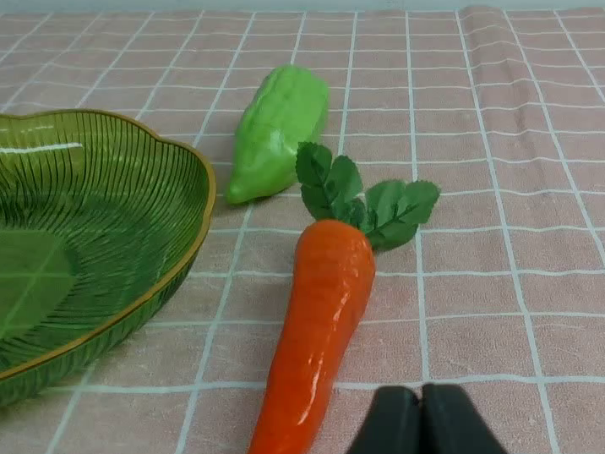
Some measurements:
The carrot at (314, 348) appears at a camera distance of 30.9 cm.
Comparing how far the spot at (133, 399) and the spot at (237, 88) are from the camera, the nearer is the spot at (133, 399).
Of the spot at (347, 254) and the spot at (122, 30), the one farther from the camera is the spot at (122, 30).
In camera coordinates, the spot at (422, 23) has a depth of 69.7 cm.
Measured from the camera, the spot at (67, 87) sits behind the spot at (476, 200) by 16.5 cm.
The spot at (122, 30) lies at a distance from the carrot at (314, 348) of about 48.5 cm.
